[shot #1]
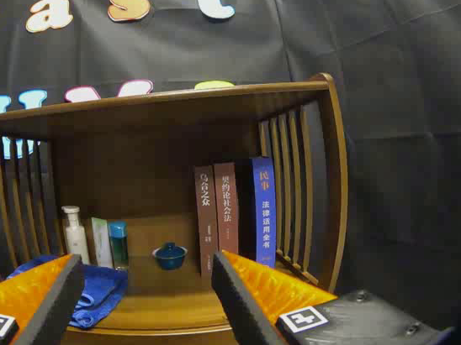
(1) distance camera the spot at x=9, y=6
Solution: 77.3 cm
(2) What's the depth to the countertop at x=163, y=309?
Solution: 40.6 cm
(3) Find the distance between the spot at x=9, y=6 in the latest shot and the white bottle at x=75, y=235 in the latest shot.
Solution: 134.0 cm
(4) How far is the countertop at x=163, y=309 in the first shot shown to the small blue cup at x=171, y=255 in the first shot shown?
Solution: 16.5 cm
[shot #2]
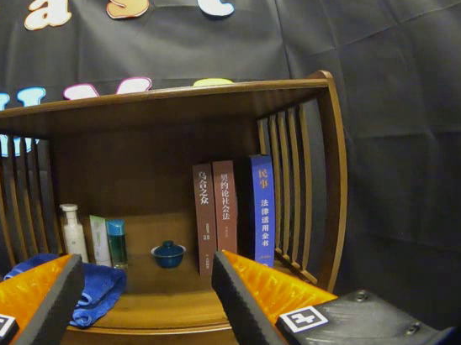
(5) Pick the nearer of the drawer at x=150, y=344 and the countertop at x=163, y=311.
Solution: the drawer
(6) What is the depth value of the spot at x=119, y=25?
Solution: 96.5 cm
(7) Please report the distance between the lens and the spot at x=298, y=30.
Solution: 112.5 cm
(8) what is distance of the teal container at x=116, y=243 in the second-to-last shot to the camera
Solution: 53.2 cm
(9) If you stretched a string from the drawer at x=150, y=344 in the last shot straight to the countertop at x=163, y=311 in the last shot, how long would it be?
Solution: 8.4 cm
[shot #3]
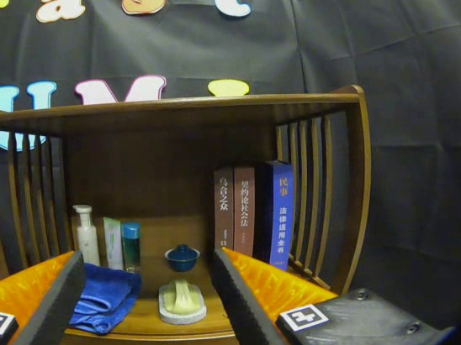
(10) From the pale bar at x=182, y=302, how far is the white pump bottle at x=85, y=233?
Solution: 27.8 cm
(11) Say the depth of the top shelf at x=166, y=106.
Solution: 31.0 cm
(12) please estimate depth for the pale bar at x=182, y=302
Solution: 38.0 cm
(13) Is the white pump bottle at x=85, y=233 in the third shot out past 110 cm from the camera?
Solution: no
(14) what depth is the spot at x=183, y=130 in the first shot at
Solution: 65.5 cm
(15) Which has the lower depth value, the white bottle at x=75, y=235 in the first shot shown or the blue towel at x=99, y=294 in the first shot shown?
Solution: the blue towel
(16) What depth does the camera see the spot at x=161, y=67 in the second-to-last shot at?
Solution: 102.0 cm
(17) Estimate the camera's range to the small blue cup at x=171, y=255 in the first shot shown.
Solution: 55.6 cm
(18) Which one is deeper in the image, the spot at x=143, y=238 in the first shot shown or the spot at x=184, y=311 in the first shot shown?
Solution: the spot at x=143, y=238 in the first shot shown
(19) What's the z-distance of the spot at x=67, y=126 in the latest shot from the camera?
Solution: 38.2 cm
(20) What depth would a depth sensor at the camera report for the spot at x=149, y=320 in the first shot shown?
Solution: 36.6 cm
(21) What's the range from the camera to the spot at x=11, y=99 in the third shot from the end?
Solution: 81.8 cm
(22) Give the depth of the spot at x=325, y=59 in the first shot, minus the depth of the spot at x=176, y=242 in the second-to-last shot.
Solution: 36.2 cm
